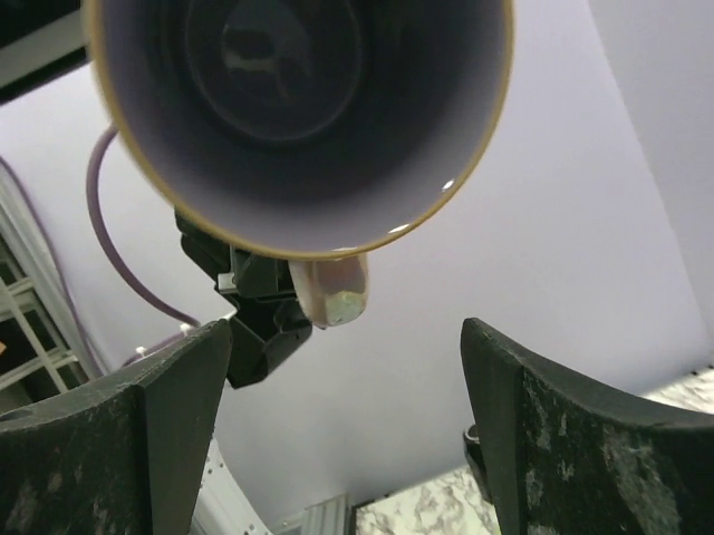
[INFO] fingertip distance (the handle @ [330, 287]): 18 millimetres
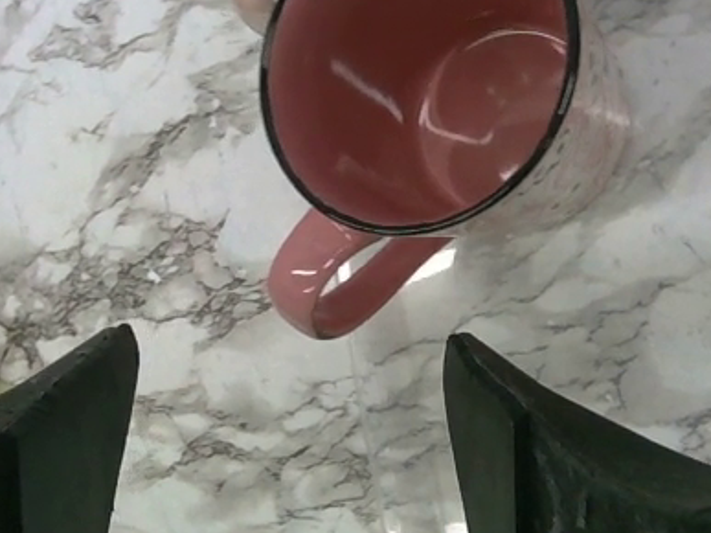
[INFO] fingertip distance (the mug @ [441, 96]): 173 millimetres
